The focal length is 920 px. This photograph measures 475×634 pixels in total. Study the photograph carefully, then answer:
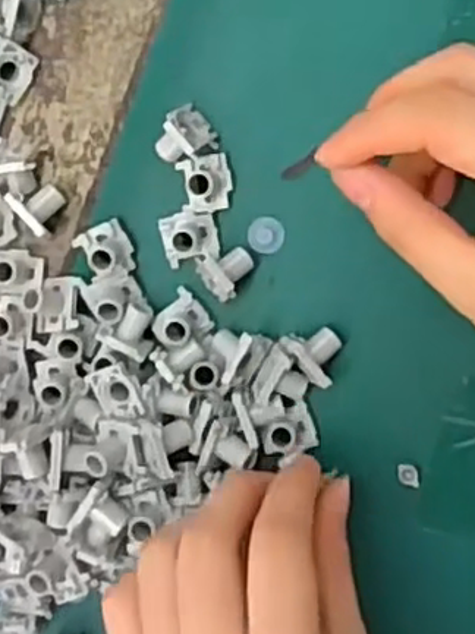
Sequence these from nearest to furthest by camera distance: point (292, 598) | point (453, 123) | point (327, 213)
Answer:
point (453, 123) → point (292, 598) → point (327, 213)

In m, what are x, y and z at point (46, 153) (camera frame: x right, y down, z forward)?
(-0.073, -0.063, 0.348)

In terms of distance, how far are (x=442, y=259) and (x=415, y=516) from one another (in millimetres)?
117

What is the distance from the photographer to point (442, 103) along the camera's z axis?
0.850 feet

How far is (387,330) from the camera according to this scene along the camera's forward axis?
0.339 m

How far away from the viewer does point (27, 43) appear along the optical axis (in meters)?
0.342

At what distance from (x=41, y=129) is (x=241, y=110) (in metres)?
0.077

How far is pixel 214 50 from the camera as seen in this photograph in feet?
1.086

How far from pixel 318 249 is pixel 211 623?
0.134 metres

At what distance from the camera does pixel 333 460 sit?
1.150 feet

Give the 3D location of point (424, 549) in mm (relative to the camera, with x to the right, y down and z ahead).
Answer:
(71, 88, 355)

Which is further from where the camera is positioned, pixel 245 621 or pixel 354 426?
pixel 354 426

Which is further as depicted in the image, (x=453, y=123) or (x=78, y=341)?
(x=78, y=341)

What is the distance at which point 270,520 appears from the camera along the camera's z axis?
0.969ft

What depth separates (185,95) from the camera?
13.21 inches

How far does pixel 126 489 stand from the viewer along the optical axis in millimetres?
343

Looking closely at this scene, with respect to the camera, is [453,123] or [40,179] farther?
[40,179]

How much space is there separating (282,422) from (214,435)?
0.083 feet

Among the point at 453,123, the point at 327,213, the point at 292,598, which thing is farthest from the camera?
the point at 327,213

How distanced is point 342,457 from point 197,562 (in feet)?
0.271

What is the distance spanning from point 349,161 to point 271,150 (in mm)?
63

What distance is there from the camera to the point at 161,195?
34.0 cm

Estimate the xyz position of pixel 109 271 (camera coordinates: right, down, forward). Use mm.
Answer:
(-48, -17, 347)
